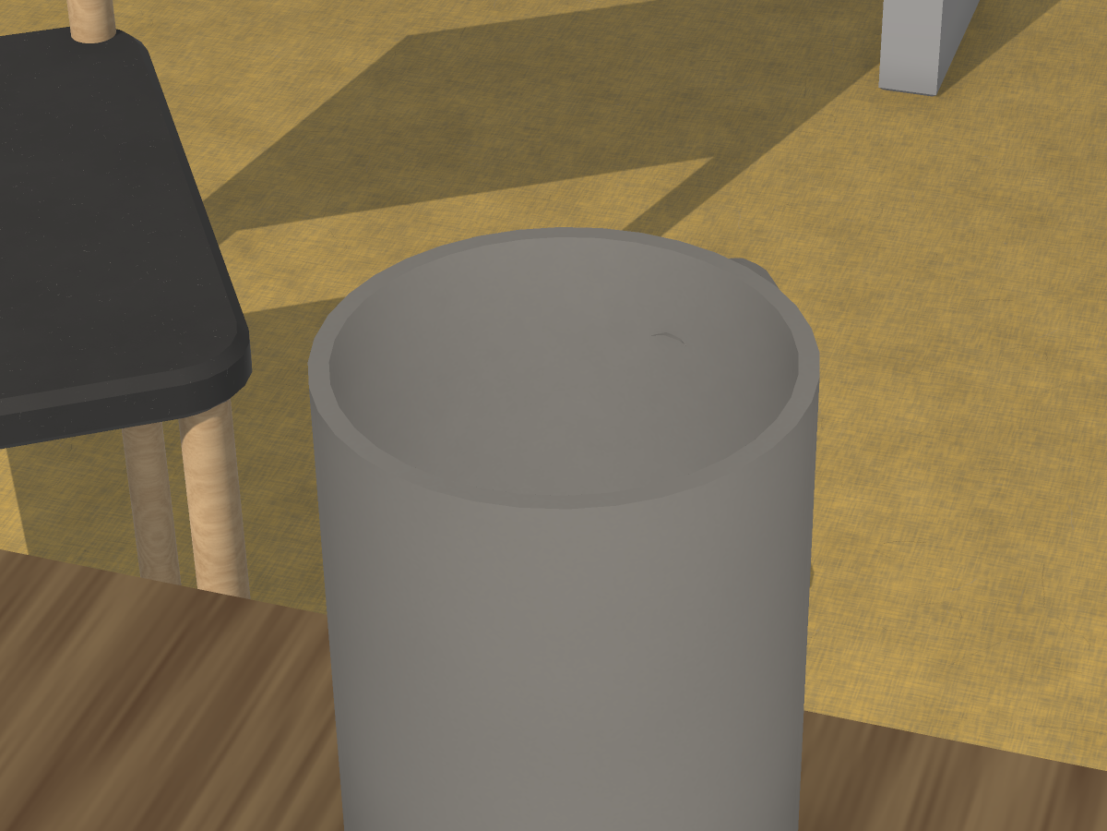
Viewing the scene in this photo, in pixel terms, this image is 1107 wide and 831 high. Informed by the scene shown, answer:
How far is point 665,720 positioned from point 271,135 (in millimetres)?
2207

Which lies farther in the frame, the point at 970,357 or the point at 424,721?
the point at 970,357

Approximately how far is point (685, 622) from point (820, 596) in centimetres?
160.6

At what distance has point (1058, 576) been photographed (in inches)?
77.88

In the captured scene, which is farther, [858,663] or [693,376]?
[858,663]

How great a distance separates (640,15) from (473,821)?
94.49 inches

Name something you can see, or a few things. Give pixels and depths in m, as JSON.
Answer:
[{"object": "mug", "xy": [573, 598], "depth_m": 0.364}]

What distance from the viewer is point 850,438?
2126 mm

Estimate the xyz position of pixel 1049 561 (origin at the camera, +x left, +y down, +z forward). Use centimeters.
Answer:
(-36.3, 10.7, 199.3)

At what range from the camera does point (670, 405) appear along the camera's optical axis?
16.71 inches

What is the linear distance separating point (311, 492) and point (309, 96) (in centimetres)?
64.7

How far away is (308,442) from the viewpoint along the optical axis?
2.133 m

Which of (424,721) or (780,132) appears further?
(780,132)

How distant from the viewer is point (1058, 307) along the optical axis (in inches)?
89.73

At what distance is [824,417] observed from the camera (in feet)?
7.054

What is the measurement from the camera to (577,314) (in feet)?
1.378

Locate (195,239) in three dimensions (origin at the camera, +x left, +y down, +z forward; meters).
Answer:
(0.196, -0.096, 1.491)

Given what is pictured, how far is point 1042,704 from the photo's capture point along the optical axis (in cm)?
186.1
